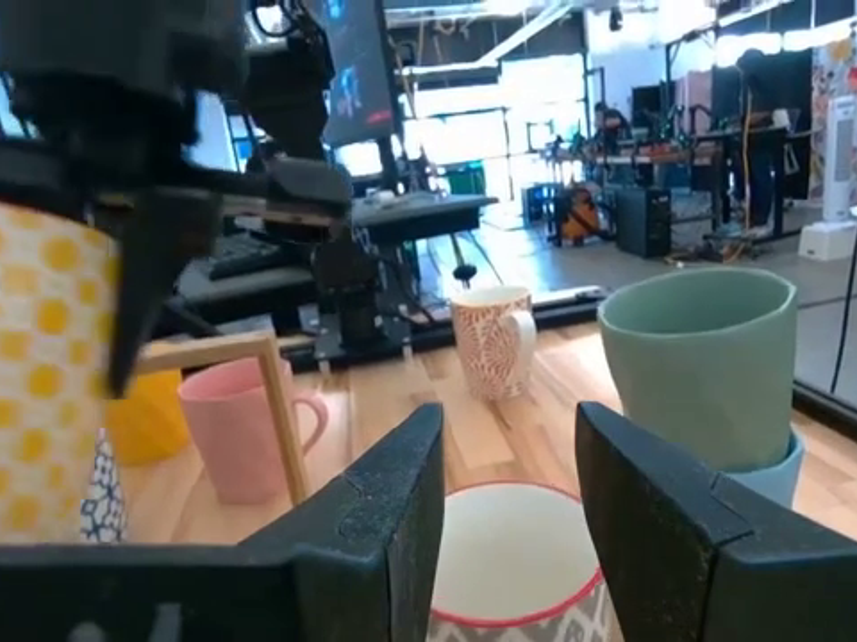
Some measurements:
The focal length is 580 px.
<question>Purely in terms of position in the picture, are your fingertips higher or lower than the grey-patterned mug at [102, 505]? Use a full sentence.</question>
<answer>In the picture, the fingertips appear higher than the grey-patterned mug at [102, 505].</answer>
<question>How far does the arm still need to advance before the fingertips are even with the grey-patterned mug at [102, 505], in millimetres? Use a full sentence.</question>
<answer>The fingertips would draw level with the grey-patterned mug at [102, 505] after a forward move of 235 mm.</answer>
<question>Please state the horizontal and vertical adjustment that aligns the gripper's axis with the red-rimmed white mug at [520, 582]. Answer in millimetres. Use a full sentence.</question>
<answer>The alignment correction needed for the red-rimmed white mug at [520, 582] in the end effector's frame is 10 mm right and 101 mm down.</answer>
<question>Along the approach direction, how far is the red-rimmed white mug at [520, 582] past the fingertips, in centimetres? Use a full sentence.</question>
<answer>Depth-wise, along the approach, the red-rimmed white mug at [520, 582] lies in front of the fingers by 6.3 cm.</answer>
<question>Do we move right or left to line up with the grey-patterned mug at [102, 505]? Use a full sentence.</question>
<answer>Horizontally, the grey-patterned mug at [102, 505] is offset from the gripper to the left.</answer>
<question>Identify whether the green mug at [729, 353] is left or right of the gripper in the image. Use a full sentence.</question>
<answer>The lateral correction needed for the green mug at [729, 353] is to the right.</answer>
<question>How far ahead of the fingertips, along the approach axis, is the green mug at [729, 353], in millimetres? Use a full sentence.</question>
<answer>In the pointing direction, the distance still to close between the jaws and the green mug at [729, 353] is 128 mm.</answer>
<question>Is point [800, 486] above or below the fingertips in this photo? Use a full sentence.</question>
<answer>Point [800, 486] appears below the fingertips in the photo.</answer>
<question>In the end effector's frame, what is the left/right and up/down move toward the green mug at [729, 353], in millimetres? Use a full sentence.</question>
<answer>The sideways and vertical offset from the gripper's axis to the green mug at [729, 353] is 101 mm right and 41 mm down.</answer>
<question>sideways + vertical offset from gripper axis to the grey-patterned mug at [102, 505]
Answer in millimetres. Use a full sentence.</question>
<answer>To line the gripper up with the grey-patterned mug at [102, 505] in its own frame, it should move 262 mm left and 203 mm down.</answer>
